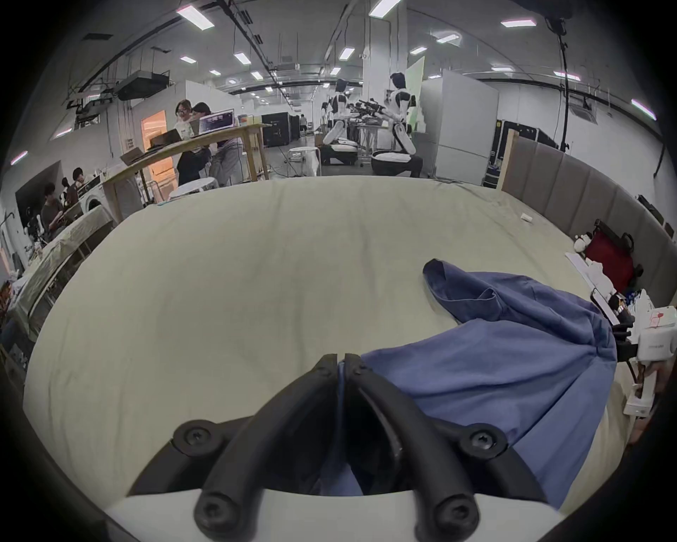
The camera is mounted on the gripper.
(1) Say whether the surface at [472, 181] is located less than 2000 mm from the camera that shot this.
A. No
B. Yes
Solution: A. No
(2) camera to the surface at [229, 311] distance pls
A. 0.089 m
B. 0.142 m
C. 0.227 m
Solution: C. 0.227 m
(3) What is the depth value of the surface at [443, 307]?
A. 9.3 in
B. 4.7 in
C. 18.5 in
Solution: A. 9.3 in
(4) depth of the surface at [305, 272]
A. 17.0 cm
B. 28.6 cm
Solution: B. 28.6 cm
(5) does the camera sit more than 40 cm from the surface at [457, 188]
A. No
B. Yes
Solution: B. Yes
